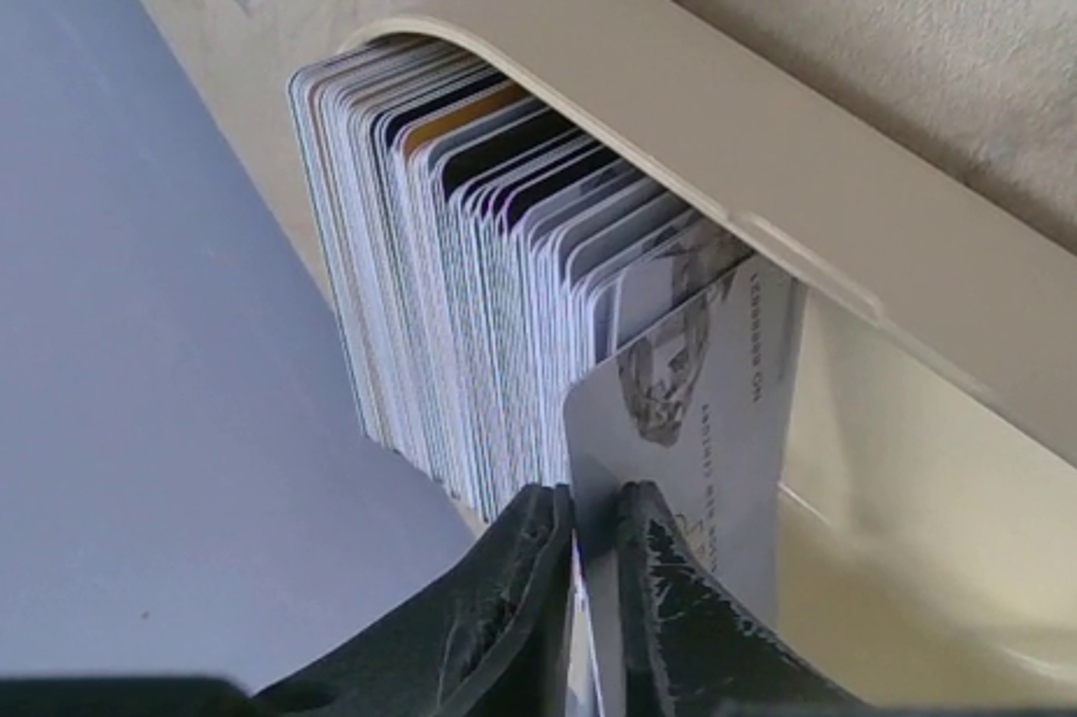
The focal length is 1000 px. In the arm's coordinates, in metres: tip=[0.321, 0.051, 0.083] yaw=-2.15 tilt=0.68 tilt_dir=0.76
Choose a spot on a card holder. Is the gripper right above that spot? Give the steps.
Card holder: at (1073, 534)
Spot straight below the gripper: (695, 410)
Gap right in the picture ~ 0.055 m
Gap up in the picture ~ -0.032 m
Picture right, in the arm's axes = (cos(yaw), sin(yaw)) = (cos(-2.15), sin(-2.15)) = (-0.547, -0.837)
Picture up, in the arm's axes = (-sin(yaw), cos(yaw)) = (0.837, -0.547)
Move = gap right * picture right + gap up * picture up = 0.055 * (-0.547, -0.837) + (-0.032) * (0.837, -0.547) = (-0.057, -0.029) m
Target = tip + move = (0.321, 0.051) + (-0.057, -0.029) = (0.264, 0.022) m
Length of the move = sqrt((-0.057)**2 + (-0.029)**2) = 0.064 m
Lined up (within 0.02 m)? 0.064 >= 0.02, so no
